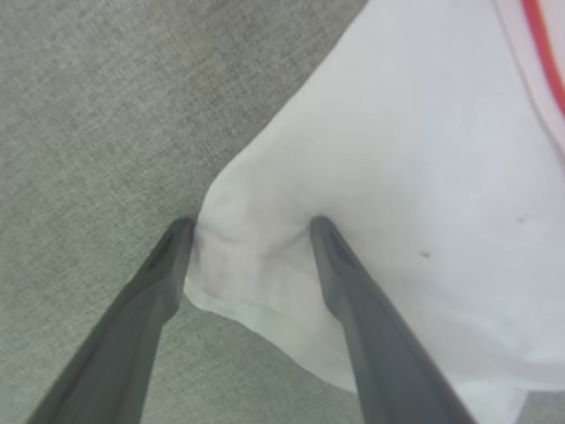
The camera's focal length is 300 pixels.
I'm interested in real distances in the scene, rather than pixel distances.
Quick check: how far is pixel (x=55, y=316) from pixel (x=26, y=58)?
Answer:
Around 3.7 inches
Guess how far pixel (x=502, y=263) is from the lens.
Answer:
Around 4.3 inches
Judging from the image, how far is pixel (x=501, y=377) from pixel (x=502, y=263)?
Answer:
Around 1.6 inches
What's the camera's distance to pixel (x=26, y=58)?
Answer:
Around 3.5 inches
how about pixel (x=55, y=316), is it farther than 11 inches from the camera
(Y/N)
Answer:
N
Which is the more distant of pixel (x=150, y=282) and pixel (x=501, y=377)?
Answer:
Pixel (x=501, y=377)
